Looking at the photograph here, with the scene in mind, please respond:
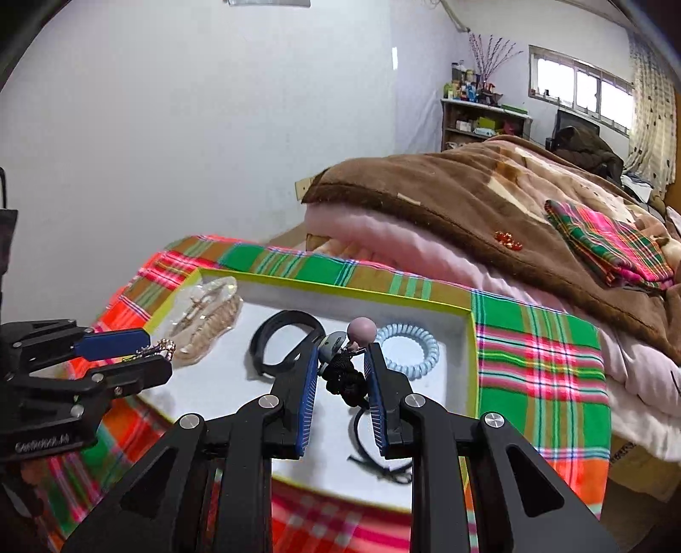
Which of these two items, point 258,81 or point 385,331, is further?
point 258,81

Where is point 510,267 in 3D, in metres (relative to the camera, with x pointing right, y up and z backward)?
(0.244, 0.027, -0.314)

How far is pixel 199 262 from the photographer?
0.325 metres

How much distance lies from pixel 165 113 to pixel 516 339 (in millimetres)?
1023

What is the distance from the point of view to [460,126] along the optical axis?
1.700 m

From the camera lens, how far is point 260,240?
1125 mm

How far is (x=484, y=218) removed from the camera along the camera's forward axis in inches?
15.81

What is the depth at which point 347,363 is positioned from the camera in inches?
4.73

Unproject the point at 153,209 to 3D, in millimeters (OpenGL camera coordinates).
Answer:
(-641, 268, -717)

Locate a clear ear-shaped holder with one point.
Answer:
[204,328]

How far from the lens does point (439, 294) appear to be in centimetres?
24.6

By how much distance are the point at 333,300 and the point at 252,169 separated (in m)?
0.919

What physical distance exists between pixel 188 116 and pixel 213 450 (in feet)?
3.194

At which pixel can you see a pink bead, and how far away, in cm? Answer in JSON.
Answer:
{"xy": [361, 331], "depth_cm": 12.6}

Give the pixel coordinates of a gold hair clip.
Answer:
(155, 350)

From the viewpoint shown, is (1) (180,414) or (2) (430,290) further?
(2) (430,290)

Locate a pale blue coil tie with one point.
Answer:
(411, 347)

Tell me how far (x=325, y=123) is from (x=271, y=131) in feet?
0.967

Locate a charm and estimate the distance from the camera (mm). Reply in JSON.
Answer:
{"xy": [346, 383], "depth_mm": 117}

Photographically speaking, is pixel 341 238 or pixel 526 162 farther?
pixel 526 162

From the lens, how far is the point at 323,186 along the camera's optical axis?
46.7cm

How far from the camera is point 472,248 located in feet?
1.112

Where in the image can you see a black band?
(277, 345)
